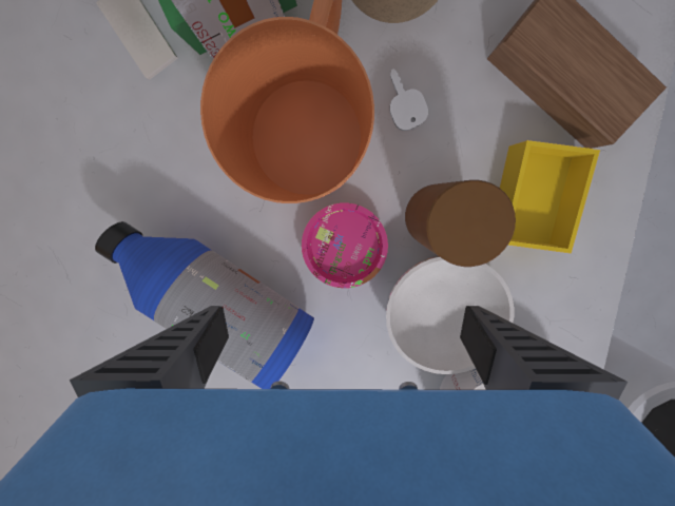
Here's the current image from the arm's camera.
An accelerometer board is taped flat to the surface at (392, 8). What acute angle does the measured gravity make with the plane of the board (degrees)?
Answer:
5
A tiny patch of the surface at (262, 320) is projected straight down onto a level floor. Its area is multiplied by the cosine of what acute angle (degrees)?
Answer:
43
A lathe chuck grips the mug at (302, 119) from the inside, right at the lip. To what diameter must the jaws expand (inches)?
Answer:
3.7
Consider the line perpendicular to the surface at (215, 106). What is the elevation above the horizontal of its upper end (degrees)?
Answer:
1
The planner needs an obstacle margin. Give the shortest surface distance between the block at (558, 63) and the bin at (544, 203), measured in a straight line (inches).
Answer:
0.3
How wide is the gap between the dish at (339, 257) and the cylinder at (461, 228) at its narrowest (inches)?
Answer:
0.7
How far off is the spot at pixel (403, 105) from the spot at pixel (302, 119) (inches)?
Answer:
3.1
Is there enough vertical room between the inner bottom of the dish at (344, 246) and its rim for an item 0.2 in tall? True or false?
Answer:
true
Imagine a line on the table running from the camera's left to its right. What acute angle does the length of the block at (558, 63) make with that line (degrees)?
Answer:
38
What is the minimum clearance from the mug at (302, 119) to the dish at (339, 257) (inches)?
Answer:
0.4
